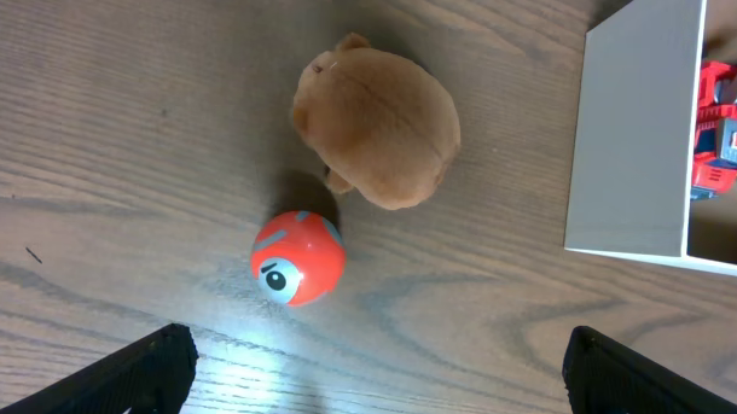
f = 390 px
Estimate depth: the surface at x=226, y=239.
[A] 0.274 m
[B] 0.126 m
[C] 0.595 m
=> A
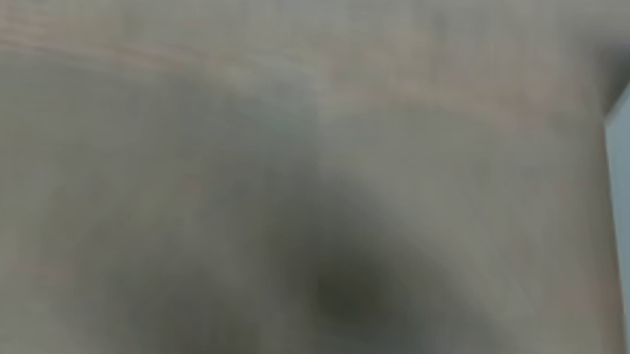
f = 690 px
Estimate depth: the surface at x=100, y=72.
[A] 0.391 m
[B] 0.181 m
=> A
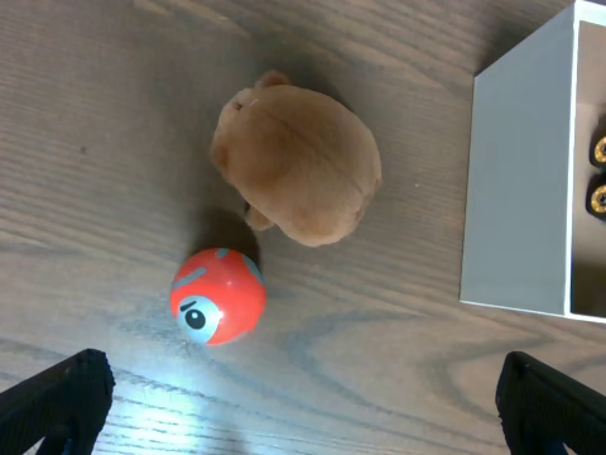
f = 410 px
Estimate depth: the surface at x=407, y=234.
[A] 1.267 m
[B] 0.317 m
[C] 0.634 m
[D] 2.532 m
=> B
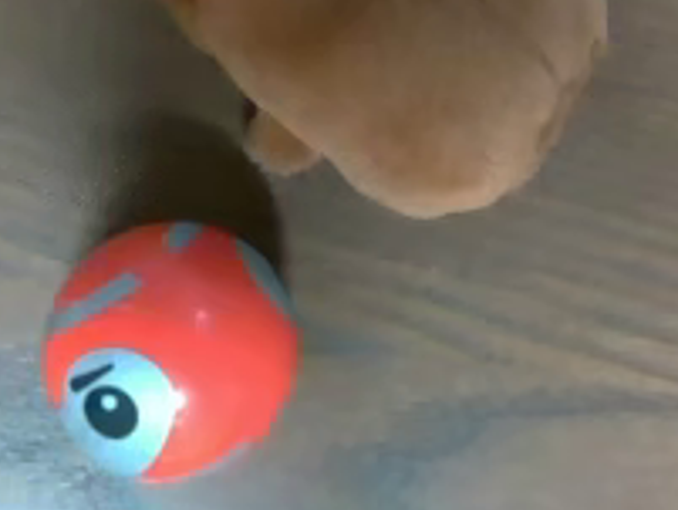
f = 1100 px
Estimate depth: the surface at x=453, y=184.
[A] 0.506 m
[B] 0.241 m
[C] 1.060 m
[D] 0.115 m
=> B
